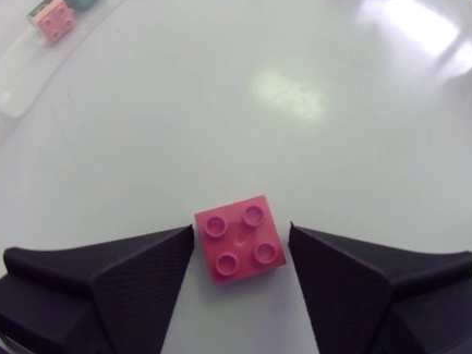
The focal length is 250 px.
Estimate depth: the pink four-stud plastic duplo brick at (240, 239).
[1] 4.0 inches [2] 8.6 inches [3] 18.7 inches
1

What width must the gripper clear to close on the pink four-stud plastic duplo brick at (240, 239)?
[1] 0.7 inches [2] 1.2 inches
2

